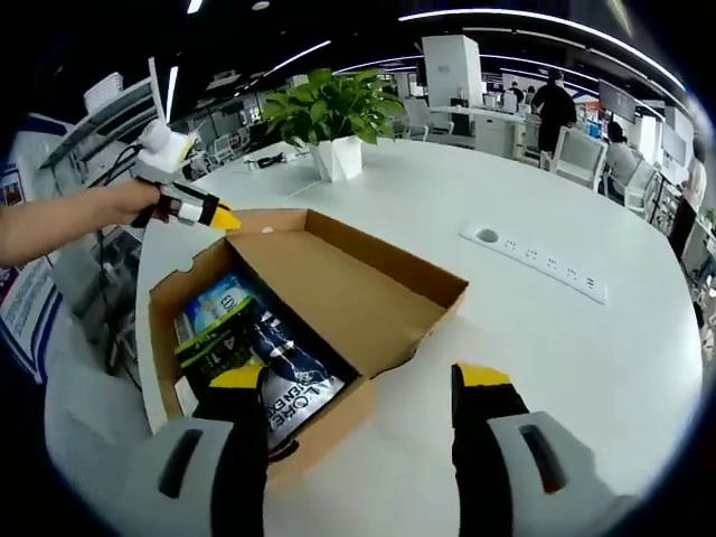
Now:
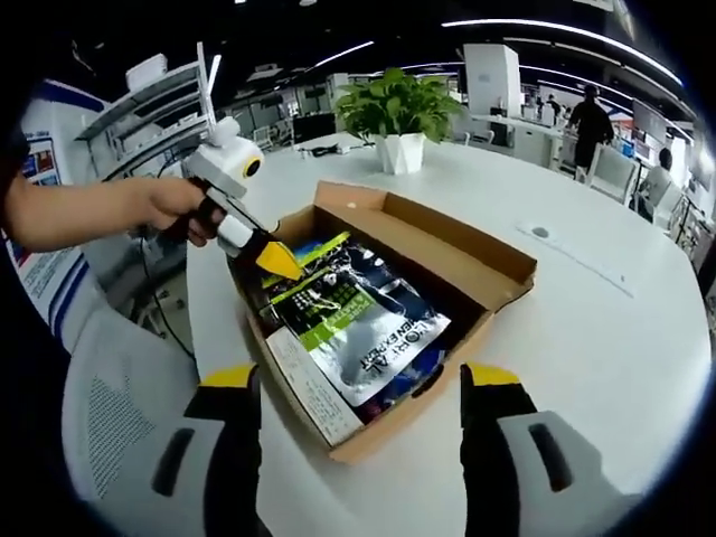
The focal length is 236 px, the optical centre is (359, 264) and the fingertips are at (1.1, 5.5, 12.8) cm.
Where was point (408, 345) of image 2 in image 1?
[295, 410]
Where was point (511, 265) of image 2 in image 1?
[438, 289]
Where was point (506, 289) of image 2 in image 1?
[415, 326]
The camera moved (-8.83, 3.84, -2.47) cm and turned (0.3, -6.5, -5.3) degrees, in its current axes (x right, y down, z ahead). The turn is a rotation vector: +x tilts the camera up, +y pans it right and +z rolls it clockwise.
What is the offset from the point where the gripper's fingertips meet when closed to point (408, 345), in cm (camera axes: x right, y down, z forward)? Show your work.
In image 1: (295, 410)
Lens distortion: too large to triangulate
Depth ≈ 17.8 cm
Right of the camera ≈ 4.0 cm
Down from the camera ≈ 6.4 cm
From the fingertips = (right, down, depth) − fingertips = (4.0, 6.4, 17.8) − (1.1, 5.5, 12.8) = (2.9, 0.9, 5.0) cm
Would the fingertips close on that exact spot? no
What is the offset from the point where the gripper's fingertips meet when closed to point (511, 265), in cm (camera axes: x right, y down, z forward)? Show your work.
In image 1: (438, 289)
Lens distortion: too large to triangulate
Depth ≈ 27.0 cm
Right of the camera ≈ 20.6 cm
Down from the camera ≈ 0.1 cm
From the fingertips = (right, down, depth) − fingertips = (20.6, 0.1, 27.0) − (1.1, 5.5, 12.8) = (19.5, -5.4, 14.2) cm
Would the fingertips close on that exact spot? no
